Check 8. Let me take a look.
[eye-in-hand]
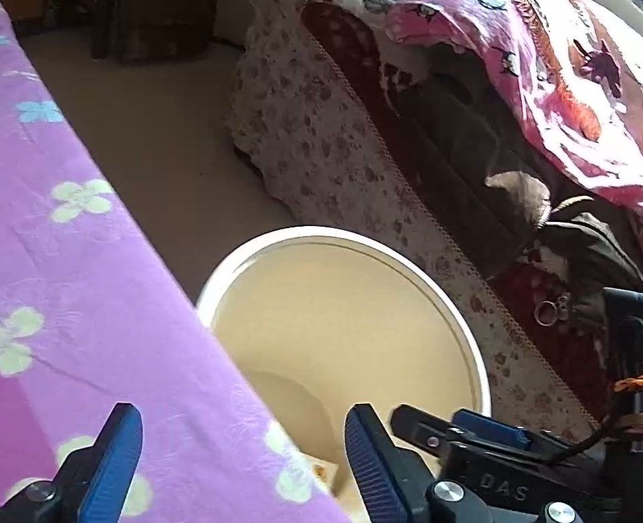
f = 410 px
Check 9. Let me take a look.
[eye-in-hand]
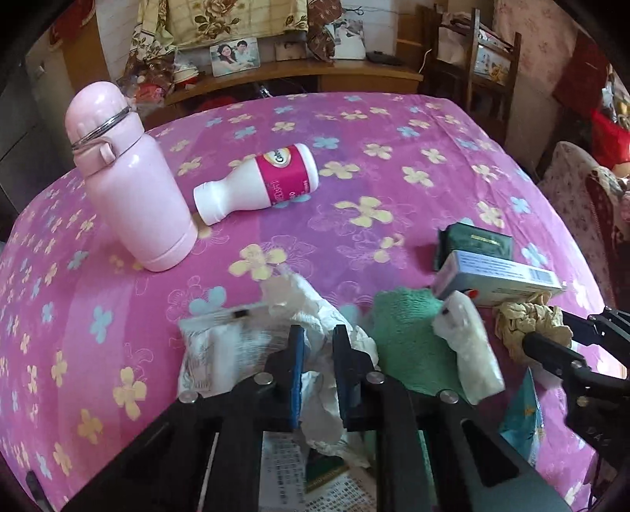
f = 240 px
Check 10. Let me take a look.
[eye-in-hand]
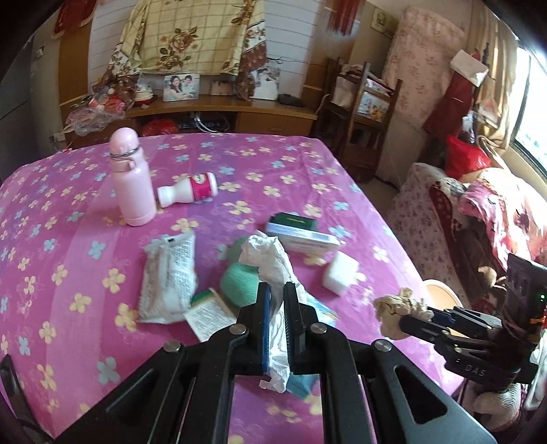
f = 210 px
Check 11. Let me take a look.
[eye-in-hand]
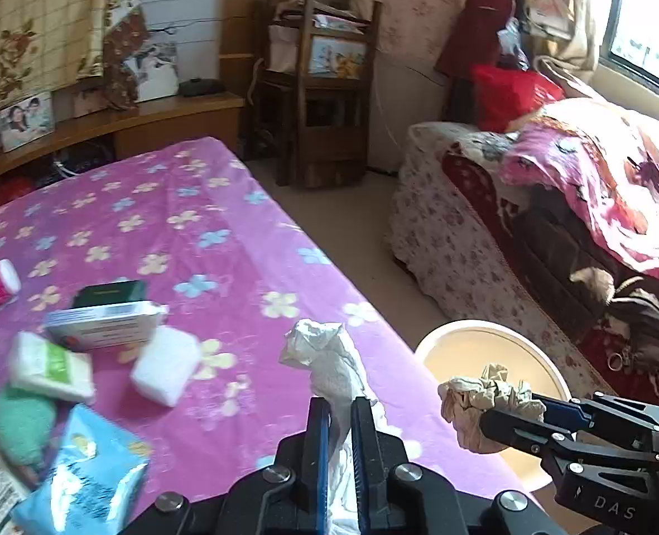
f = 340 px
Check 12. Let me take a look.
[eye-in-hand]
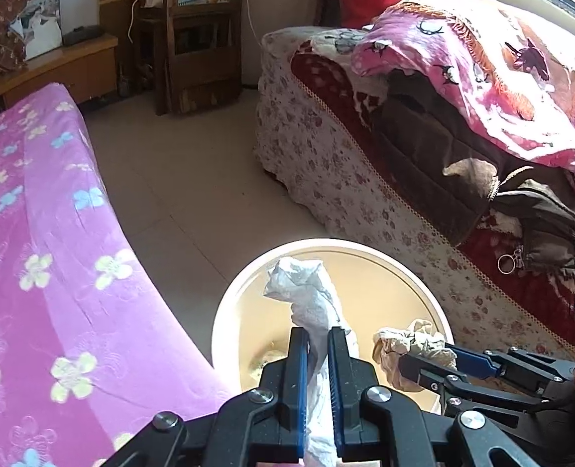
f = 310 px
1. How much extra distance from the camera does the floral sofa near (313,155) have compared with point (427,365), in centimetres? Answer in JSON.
{"answer_cm": 58.2}
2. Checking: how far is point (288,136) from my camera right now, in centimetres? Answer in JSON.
{"answer_cm": 80.9}
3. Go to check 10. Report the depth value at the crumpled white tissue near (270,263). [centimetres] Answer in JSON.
{"answer_cm": 13.8}
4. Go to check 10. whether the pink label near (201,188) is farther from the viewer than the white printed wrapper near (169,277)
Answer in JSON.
{"answer": true}
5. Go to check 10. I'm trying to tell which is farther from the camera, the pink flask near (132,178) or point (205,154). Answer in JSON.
{"answer": "point (205,154)"}
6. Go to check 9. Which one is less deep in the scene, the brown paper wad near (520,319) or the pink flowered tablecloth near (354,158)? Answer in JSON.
{"answer": "brown paper wad"}
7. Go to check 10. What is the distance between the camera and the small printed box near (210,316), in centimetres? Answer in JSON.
{"answer_cm": 21.8}
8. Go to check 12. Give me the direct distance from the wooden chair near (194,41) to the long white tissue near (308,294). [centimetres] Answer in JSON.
{"answer_cm": 150.0}
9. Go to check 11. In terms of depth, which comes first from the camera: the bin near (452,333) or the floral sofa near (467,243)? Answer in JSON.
{"answer": "bin"}
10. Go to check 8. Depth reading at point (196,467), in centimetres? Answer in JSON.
{"answer_cm": 13.2}
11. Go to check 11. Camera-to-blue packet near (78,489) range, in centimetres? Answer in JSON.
{"answer_cm": 14.0}
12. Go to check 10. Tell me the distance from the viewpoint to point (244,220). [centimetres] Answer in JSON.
{"answer_cm": 37.3}
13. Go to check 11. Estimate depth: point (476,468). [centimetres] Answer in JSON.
{"answer_cm": 22.5}
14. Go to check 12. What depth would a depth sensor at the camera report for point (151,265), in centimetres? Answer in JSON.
{"answer_cm": 73.4}
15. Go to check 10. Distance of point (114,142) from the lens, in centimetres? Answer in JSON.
{"answer_cm": 21.2}
